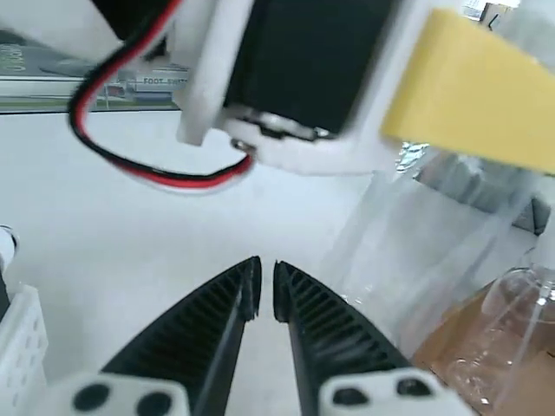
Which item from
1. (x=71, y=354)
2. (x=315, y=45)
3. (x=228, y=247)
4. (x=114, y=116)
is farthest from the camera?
(x=114, y=116)

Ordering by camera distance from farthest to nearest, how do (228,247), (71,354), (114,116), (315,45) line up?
(114,116)
(228,247)
(71,354)
(315,45)

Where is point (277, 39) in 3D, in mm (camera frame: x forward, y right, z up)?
(78, -1, 34)

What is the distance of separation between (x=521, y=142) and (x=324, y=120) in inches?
1.83

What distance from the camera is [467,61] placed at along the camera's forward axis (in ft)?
0.261

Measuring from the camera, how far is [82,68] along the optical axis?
67.9 cm

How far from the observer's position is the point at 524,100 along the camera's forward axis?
8.7cm

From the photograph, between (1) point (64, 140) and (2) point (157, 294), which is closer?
(2) point (157, 294)

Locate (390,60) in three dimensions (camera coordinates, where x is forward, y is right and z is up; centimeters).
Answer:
(8.3, 2.2, 3.2)

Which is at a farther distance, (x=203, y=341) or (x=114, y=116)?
(x=114, y=116)

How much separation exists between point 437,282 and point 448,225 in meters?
0.128

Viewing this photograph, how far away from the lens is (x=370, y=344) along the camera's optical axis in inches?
3.60

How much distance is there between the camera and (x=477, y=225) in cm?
52.3

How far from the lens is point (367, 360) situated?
0.282ft

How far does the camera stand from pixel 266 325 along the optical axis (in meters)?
0.301

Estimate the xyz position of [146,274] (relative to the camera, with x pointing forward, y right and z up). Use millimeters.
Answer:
(313, -111, -53)

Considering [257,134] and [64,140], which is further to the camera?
[64,140]

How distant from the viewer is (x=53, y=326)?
260mm

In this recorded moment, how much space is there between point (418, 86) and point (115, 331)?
0.839 feet

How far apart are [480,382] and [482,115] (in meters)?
0.263

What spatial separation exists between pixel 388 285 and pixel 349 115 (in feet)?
1.069

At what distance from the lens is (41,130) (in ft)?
1.600
